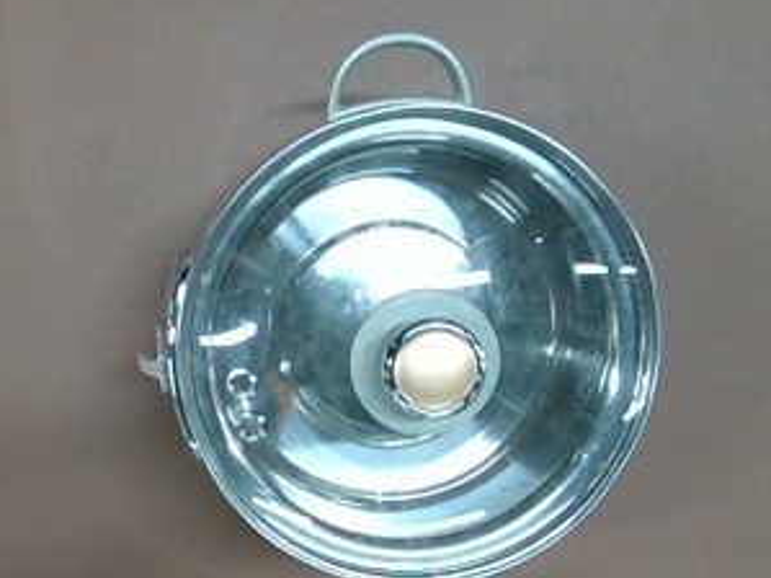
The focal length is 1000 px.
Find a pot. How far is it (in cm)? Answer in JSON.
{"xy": [406, 362], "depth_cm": 44.5}
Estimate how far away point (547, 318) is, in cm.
55.8
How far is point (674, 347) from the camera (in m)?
0.622
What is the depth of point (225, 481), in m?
0.513
